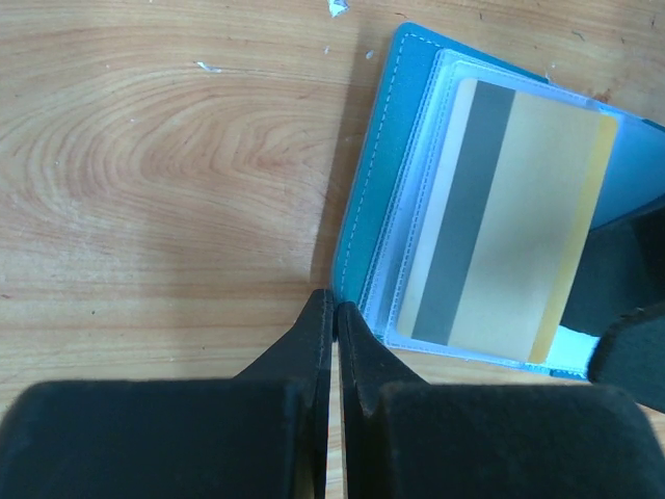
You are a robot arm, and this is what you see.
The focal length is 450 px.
Operator: I'm trying to tell which is farther from the camera, the spot at pixel x=566, y=258 or the spot at pixel x=650, y=345.
Robot: The spot at pixel x=566, y=258.
Operator: I'm trying to tell which is farther from the camera, the spot at pixel x=448, y=245 or the spot at pixel x=623, y=427.
Robot: The spot at pixel x=448, y=245.
Operator: Give me the range from the camera to the spot at pixel x=513, y=229.
Robot: 15 cm.
